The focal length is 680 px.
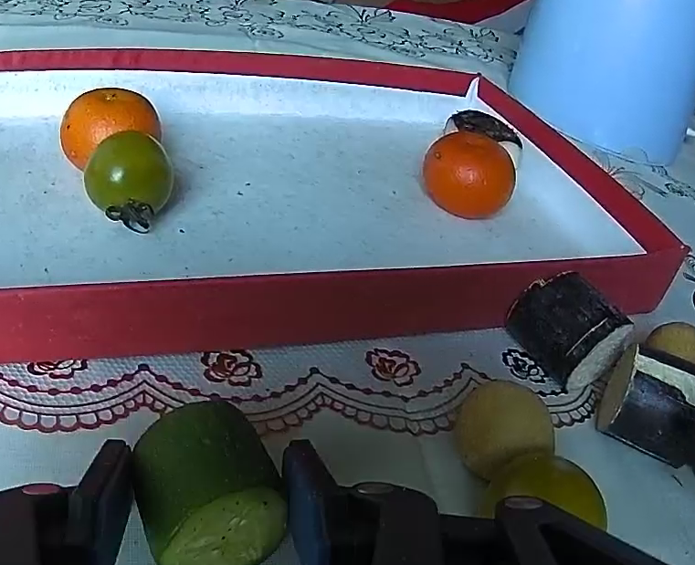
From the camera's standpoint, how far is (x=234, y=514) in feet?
0.422

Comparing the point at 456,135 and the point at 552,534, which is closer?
the point at 552,534

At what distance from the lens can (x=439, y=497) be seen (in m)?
0.184

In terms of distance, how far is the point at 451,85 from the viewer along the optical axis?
40.3 cm

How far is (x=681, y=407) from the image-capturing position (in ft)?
0.655

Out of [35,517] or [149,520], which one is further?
[149,520]

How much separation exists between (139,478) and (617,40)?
0.439 metres

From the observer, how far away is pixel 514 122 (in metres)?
0.382

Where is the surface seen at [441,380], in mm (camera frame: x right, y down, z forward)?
(32, 32, 224)

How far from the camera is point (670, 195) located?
42.3cm

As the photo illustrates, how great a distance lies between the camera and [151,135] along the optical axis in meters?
0.273

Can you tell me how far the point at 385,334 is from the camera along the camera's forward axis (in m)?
0.232

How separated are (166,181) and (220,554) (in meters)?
0.153

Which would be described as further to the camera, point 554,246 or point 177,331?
point 554,246

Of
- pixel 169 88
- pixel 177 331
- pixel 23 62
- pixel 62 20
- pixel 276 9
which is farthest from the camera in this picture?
pixel 276 9

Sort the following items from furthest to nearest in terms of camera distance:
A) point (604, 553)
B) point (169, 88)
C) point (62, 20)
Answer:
point (62, 20), point (169, 88), point (604, 553)

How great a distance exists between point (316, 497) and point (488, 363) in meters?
0.140

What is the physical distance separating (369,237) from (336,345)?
7.0 centimetres

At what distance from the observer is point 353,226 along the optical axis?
11.35 inches

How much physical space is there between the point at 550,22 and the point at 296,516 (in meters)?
0.448

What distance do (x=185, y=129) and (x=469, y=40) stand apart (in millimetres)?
410

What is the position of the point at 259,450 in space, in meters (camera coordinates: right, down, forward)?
(-0.018, 0.036, 0.143)

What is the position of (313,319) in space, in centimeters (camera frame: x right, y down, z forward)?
(-1.0, 1.1, 21.2)
